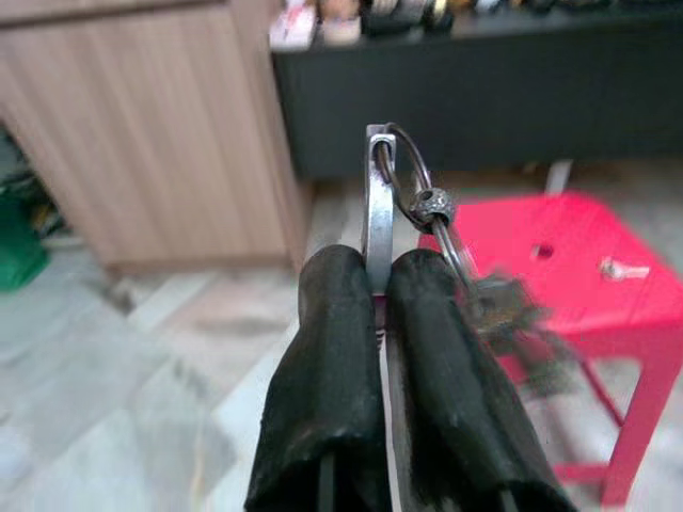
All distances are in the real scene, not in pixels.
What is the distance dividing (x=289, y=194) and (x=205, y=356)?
46.0 cm

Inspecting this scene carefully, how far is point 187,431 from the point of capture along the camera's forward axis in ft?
2.98

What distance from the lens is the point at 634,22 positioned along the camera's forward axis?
3.061 feet

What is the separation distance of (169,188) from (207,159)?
0.451ft

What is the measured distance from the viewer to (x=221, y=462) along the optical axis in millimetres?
853

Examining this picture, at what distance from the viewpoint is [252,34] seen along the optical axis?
0.88 meters

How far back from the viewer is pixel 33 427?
950 millimetres

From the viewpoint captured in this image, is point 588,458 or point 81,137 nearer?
point 588,458

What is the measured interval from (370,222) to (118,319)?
1267 mm

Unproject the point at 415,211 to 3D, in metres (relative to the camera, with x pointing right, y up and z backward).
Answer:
(0.016, 0.011, -0.101)

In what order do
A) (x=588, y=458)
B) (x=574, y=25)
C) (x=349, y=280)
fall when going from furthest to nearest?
1. (x=574, y=25)
2. (x=588, y=458)
3. (x=349, y=280)

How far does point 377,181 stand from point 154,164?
3.438 ft

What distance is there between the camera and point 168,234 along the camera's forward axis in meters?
1.15

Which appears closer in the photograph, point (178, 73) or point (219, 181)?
point (178, 73)

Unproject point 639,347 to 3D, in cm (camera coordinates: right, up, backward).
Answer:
(34.3, -10.4, -50.1)

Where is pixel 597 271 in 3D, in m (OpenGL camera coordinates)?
(0.311, -0.017, -0.531)

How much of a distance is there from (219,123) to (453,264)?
0.95 meters

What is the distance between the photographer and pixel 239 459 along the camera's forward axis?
2.799ft

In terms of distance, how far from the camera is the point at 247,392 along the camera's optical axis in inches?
38.03

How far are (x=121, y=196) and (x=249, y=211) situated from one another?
0.32 m

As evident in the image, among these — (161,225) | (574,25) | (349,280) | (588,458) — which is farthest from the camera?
(161,225)

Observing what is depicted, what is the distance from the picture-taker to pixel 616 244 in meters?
0.56
